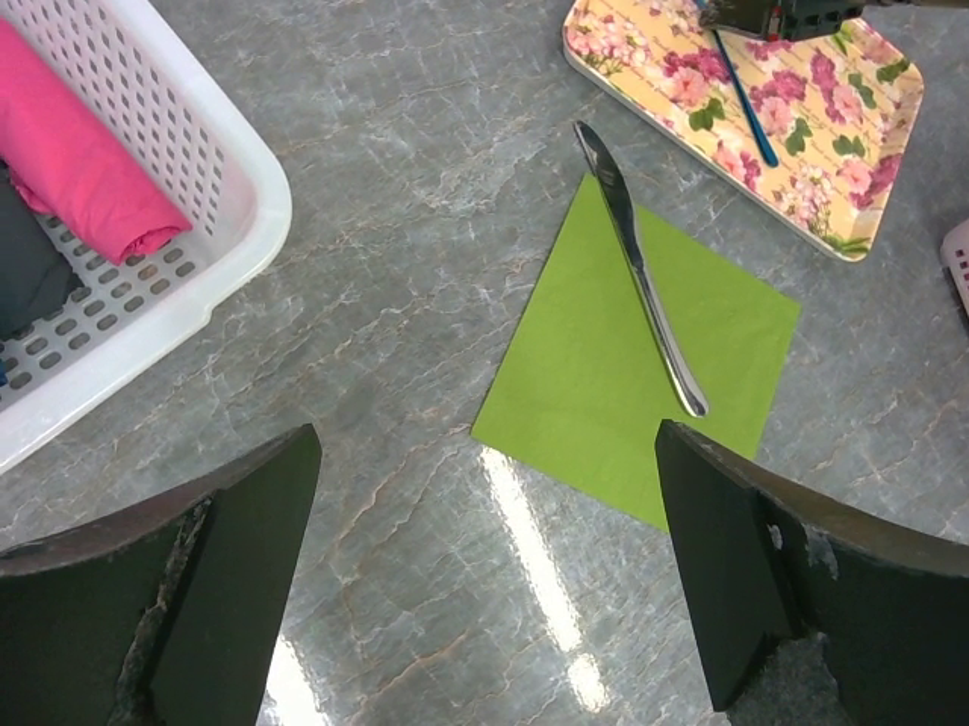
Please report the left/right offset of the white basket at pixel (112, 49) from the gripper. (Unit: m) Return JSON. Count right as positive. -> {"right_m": -0.166}
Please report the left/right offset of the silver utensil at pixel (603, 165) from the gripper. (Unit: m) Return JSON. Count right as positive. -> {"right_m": 0.080}
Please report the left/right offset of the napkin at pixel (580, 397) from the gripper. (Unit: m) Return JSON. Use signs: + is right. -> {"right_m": 0.060}
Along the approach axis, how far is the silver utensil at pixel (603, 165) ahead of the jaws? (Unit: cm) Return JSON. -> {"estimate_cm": 29.5}
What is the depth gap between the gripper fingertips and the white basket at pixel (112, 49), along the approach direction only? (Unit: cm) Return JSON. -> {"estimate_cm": 19.3}
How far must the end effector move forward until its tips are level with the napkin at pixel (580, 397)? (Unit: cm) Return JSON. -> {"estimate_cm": 15.2}
